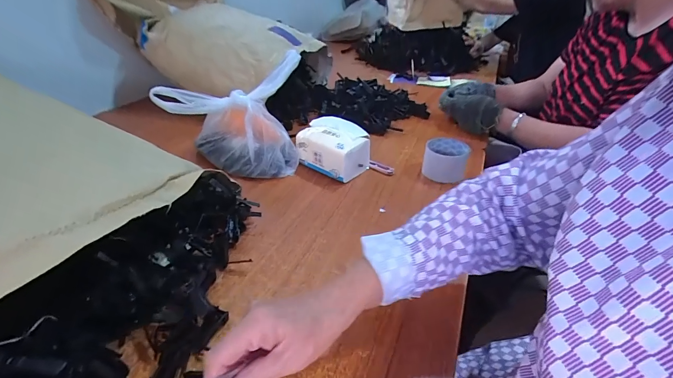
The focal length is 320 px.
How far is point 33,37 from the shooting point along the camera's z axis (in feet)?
2.640

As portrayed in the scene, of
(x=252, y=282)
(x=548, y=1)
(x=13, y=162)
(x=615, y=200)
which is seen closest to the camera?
(x=615, y=200)

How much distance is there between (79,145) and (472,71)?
4.388ft

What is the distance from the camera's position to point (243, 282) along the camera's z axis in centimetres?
42.8

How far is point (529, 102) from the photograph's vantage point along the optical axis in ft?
2.863

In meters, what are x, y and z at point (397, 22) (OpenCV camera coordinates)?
(0.233, -0.633, 1.208)

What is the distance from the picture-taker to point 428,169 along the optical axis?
24.74 inches

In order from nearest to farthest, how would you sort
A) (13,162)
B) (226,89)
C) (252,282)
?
(252,282)
(13,162)
(226,89)

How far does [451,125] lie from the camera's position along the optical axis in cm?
86.2

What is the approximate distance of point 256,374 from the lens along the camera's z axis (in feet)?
0.834

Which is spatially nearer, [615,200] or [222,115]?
[615,200]

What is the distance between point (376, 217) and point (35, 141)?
574 millimetres

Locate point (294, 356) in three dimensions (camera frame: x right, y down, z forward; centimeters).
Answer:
(-3.4, 13.7, 25.9)

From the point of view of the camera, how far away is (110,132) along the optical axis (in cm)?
52.9

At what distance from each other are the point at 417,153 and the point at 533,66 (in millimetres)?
859

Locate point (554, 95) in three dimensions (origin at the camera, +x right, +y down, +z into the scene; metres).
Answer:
(0.543, -0.234, 0.792)

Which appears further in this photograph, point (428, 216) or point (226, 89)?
point (226, 89)

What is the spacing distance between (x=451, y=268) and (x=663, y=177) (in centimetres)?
18.5

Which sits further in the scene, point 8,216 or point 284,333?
point 8,216

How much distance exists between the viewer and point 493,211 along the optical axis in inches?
12.95

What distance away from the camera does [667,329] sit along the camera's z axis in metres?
0.171

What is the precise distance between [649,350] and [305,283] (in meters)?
0.336

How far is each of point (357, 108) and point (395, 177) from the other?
283 mm
